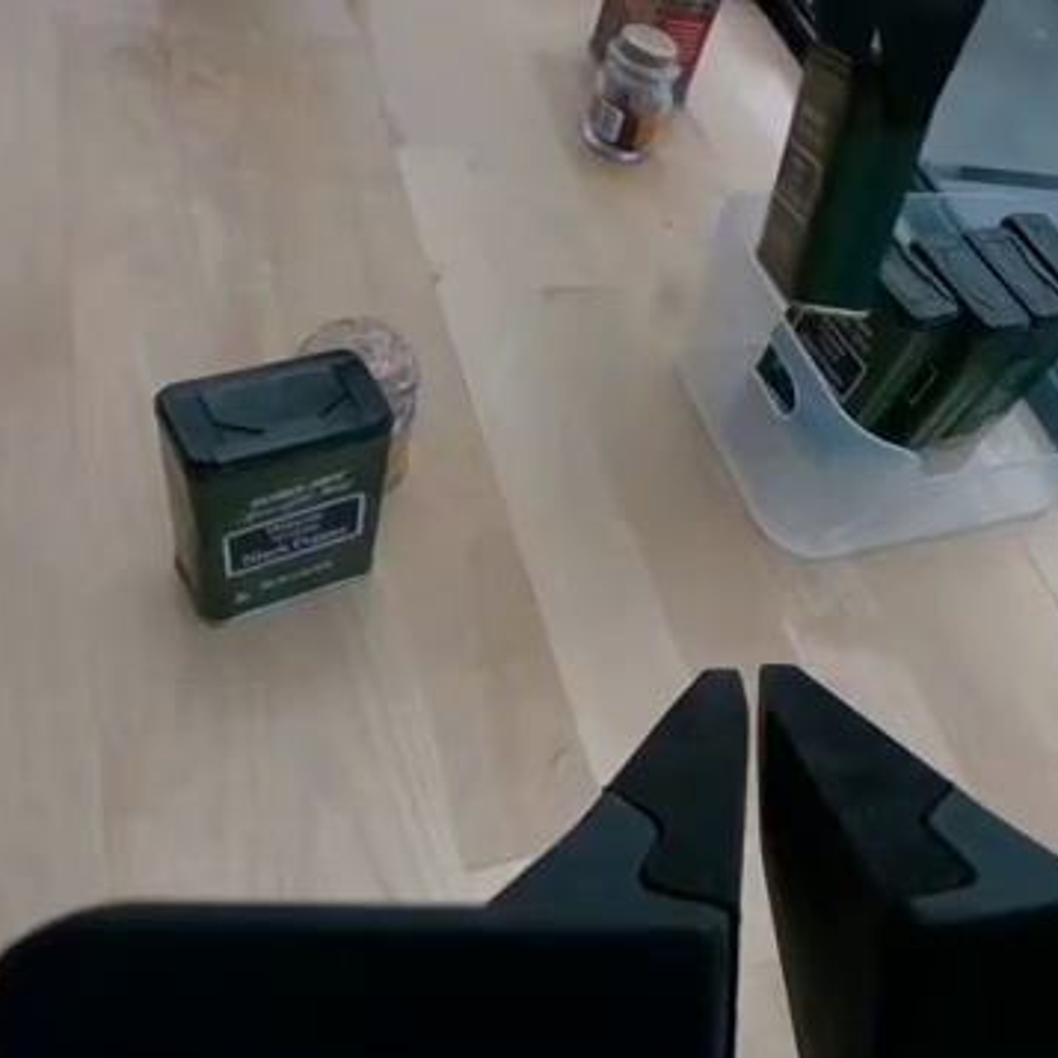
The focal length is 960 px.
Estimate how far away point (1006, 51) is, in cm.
306.1
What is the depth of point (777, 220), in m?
0.36
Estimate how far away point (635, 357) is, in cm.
44.0
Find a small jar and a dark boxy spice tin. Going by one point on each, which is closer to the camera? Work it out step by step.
Small jar: at (638, 69), depth: about 49.2 cm
Dark boxy spice tin: at (277, 431), depth: about 25.7 cm
Comparison: 25.7 < 49.2
Answer: dark boxy spice tin
